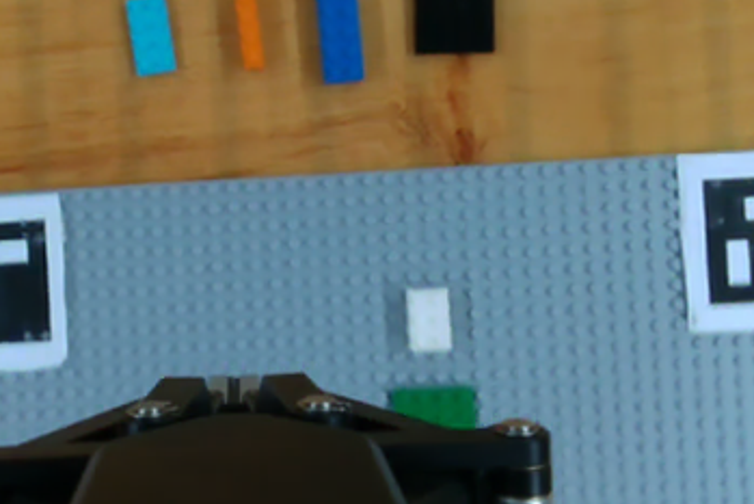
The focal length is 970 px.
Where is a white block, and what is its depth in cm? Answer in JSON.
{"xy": [426, 316], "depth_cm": 38.9}
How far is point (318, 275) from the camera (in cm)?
40.0
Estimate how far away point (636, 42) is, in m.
0.397
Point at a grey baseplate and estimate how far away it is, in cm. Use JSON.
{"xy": [580, 386], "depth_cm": 39.3}
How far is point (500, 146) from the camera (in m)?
0.399
